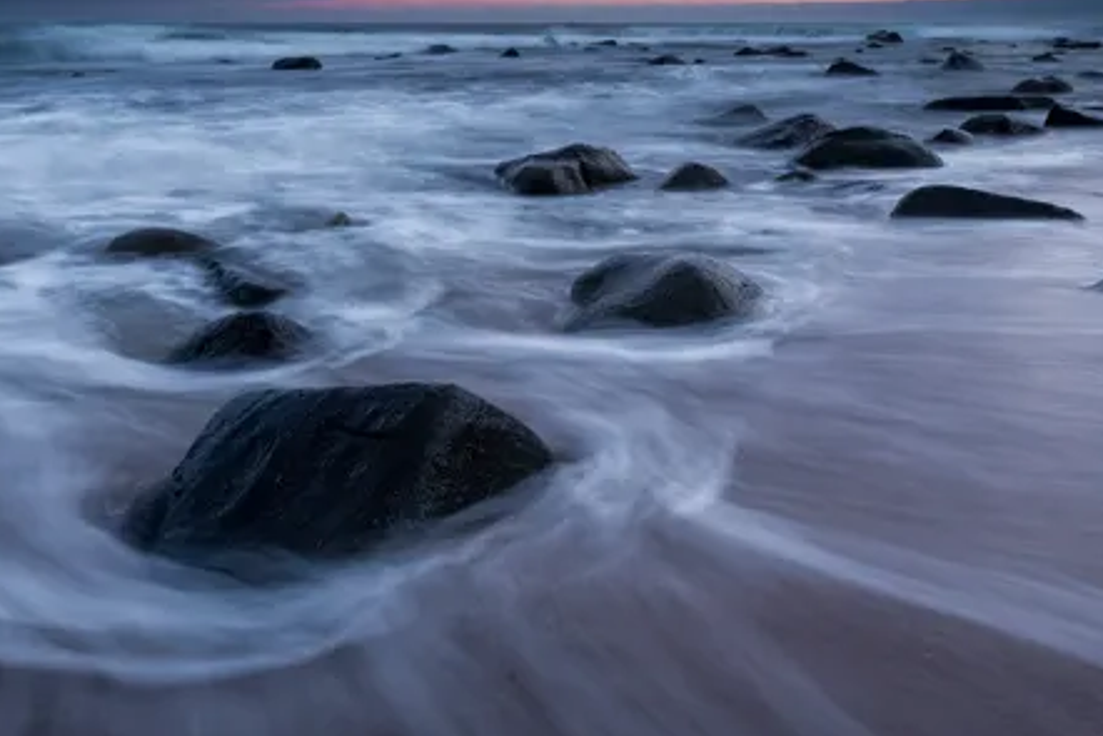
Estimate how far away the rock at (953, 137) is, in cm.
1021.1
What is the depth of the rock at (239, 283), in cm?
481.8
